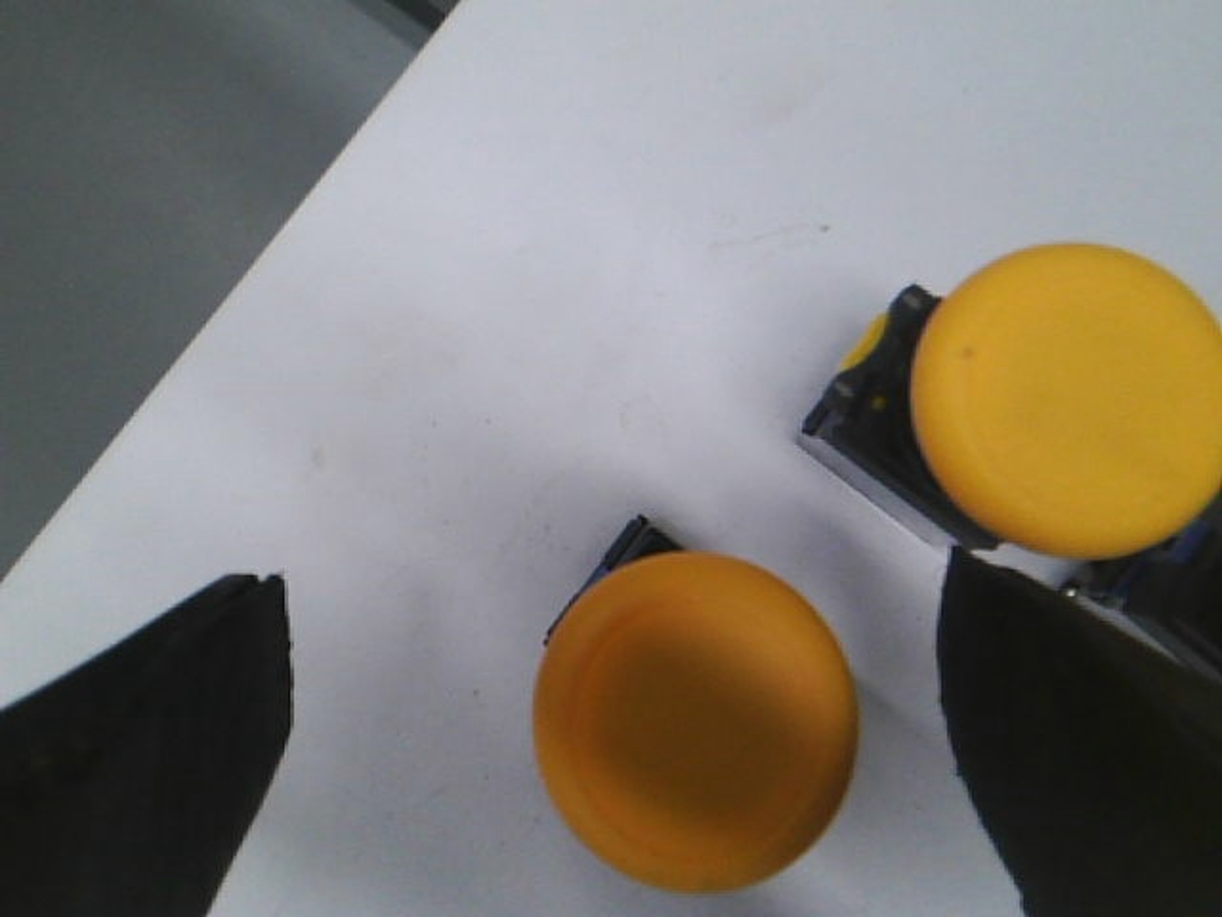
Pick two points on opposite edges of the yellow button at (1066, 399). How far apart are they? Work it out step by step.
Actual size ≈ 3.8 cm
Endpoints: (1066, 245), (1066, 554)
Apparent size = 554 − 245 = 309 px
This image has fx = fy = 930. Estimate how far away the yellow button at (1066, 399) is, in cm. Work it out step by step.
Depth = focal length × actual size ÷ apparent size = 930 × 3.8 ÷ 309 = 11.4 cm
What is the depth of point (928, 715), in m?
0.181
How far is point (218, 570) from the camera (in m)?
0.186
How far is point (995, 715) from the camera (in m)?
0.093
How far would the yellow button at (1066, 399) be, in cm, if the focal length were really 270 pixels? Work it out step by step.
Depth = focal length × actual size ÷ apparent size = 270 × 3.8 ÷ 309 = 3.3 cm
